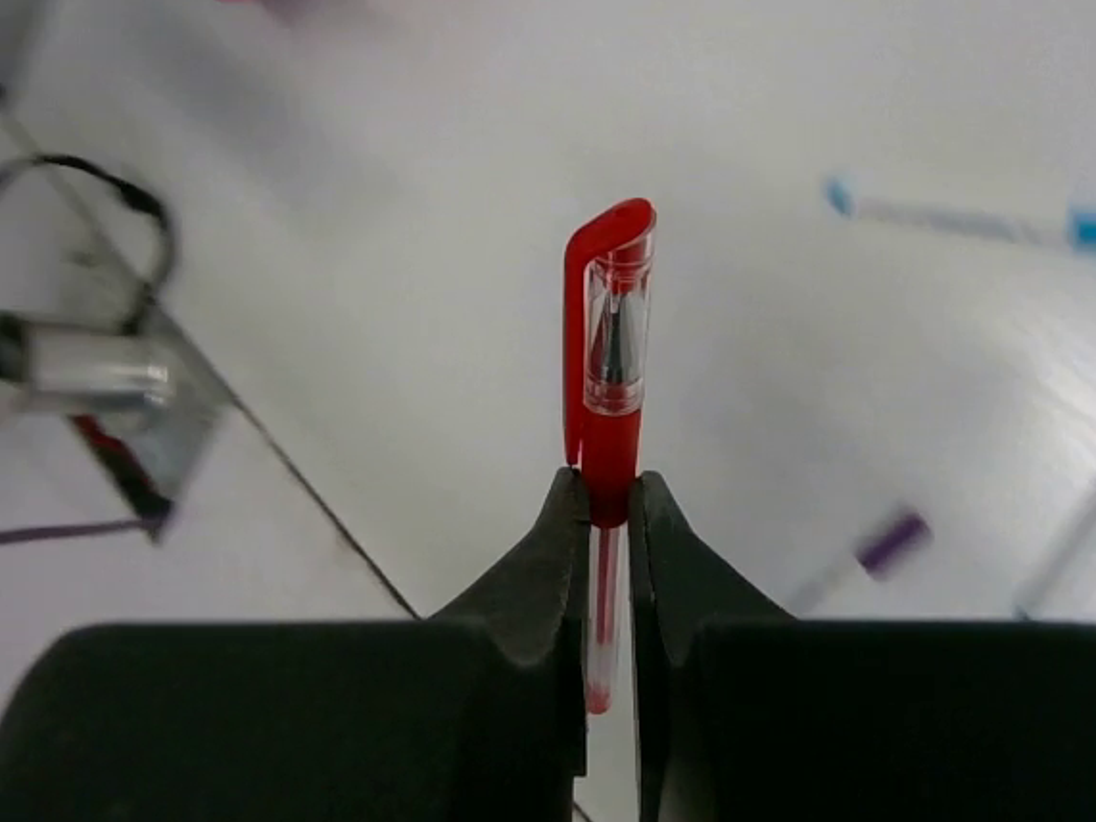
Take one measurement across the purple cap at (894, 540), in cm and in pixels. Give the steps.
Real size ≈ 3.2 cm
Opposite edges: (862, 567), (922, 519)
Apparent size = √((922 − 862)² + (567 − 519)²) = 77 px
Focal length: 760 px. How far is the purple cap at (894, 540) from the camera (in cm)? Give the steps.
Distance from the camera = focal length × real size ÷ apparent size = 760 × 3.2 ÷ 77 = 31.6 cm
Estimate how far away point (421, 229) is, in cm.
42.4
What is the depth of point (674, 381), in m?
0.356
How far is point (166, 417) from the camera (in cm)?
50.3
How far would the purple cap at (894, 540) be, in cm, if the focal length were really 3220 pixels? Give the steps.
Distance from the camera = focal length × real size ÷ apparent size = 3220 × 3.2 ÷ 77 = 133.8 cm
